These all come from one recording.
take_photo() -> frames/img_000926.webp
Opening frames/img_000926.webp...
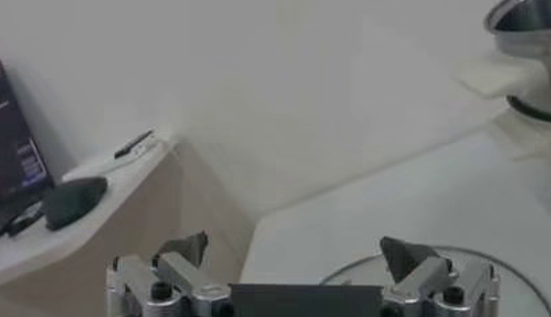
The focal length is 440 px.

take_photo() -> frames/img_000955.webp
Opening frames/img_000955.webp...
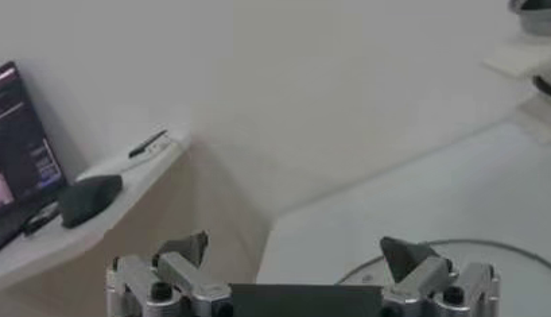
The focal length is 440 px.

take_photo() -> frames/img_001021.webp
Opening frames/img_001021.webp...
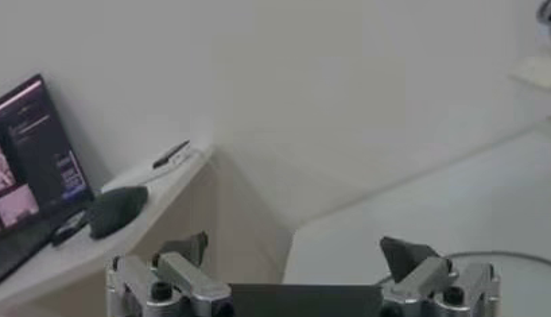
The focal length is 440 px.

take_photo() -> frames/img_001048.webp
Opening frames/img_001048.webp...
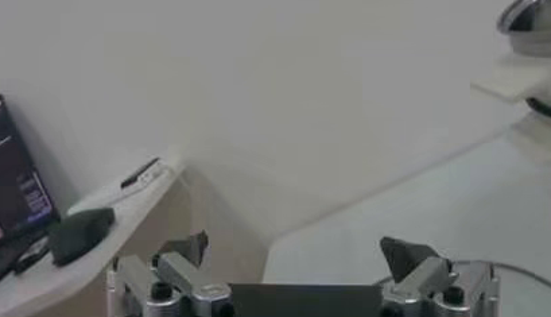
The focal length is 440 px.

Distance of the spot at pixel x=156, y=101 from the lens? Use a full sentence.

In this image, the depth of the spot at pixel x=156, y=101 is roughly 735 mm.

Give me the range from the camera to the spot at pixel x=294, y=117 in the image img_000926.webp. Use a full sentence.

The z-distance from the camera to the spot at pixel x=294, y=117 in the image img_000926.webp is 738 mm.

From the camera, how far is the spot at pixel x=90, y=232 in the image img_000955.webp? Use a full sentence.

The camera is separated from the spot at pixel x=90, y=232 in the image img_000955.webp by 480 mm.

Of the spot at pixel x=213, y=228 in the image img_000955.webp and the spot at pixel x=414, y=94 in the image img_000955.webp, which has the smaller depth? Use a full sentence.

The nearer to the camera, of the spot at pixel x=213, y=228 in the image img_000955.webp and the spot at pixel x=414, y=94 in the image img_000955.webp, is the spot at pixel x=414, y=94 in the image img_000955.webp.

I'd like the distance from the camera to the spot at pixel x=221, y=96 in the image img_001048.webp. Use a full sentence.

As far as I can tell, the spot at pixel x=221, y=96 in the image img_001048.webp is 718 mm from the camera.

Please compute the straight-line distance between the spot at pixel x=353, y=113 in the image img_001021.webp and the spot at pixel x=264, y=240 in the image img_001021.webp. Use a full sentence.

The 3D distance between the spot at pixel x=353, y=113 in the image img_001021.webp and the spot at pixel x=264, y=240 in the image img_001021.webp comes to 289 mm.

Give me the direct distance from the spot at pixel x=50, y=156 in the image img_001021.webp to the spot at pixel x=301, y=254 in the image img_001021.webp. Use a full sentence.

The real-world distance between the spot at pixel x=50, y=156 in the image img_001021.webp and the spot at pixel x=301, y=254 in the image img_001021.webp is approximately 495 mm.

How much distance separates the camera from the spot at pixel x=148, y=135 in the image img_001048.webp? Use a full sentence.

Relative to the camera, the spot at pixel x=148, y=135 in the image img_001048.webp sits at a depth of 756 mm.

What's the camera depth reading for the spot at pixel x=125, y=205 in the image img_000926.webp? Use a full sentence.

The estimated depth of the spot at pixel x=125, y=205 in the image img_000926.webp from the camera is 847 mm.

